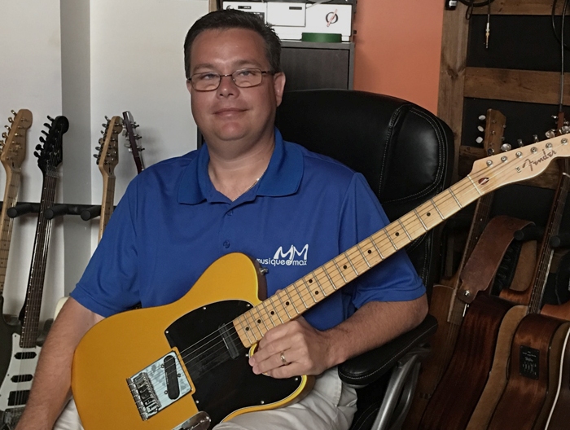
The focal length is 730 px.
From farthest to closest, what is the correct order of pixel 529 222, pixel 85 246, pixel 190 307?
1. pixel 85 246
2. pixel 529 222
3. pixel 190 307

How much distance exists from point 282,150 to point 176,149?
1.39 meters

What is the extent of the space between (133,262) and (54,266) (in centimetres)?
119

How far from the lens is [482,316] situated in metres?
2.30

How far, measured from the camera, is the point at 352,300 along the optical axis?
162 centimetres

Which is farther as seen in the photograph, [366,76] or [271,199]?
[366,76]

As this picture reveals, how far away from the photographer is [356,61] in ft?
10.8

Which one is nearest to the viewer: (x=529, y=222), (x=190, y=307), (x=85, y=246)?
(x=190, y=307)

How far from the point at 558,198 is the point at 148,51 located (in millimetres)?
1632

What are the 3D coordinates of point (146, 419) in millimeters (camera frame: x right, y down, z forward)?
(-281, 414, 1468)

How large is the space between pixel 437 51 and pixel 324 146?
1.60 m

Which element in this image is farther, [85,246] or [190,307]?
[85,246]

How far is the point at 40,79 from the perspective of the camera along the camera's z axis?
8.55 feet

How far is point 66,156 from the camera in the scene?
2.73m

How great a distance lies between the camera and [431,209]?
1.29 metres

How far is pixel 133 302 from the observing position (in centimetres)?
171

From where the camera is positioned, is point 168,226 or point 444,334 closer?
point 168,226

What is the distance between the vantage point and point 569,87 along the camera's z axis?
2641 mm

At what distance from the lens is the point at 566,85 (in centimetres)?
265

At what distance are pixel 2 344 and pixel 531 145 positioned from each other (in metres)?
1.95

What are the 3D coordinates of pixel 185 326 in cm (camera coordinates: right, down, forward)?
(-20, 22, 146)

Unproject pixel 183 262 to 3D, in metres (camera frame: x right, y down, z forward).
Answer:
(-0.22, 0.11, 1.60)

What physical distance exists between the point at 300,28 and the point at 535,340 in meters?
1.34
